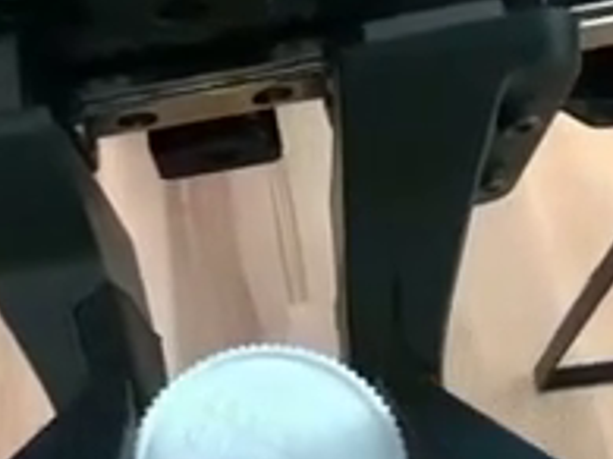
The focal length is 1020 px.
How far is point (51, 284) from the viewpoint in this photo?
136mm

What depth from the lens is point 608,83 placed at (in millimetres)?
155

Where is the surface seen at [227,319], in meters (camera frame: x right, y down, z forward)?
(-0.040, 0.044, 0.505)

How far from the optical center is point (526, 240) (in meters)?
0.537

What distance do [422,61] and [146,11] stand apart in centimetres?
3.5

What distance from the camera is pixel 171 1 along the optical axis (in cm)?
12.5

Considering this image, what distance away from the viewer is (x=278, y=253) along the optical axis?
525 mm

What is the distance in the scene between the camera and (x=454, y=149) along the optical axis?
134 mm

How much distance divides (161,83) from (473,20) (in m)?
0.041

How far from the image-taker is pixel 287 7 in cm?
13.1

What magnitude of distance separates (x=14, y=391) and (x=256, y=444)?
415mm

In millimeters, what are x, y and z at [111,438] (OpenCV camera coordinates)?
(-17, 18, 86)

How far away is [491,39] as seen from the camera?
0.133m

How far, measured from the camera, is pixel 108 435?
0.285 feet

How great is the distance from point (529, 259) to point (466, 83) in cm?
41.0

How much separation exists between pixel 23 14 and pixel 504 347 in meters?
0.409

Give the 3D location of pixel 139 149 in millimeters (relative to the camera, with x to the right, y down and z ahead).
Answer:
(-92, -44, 552)
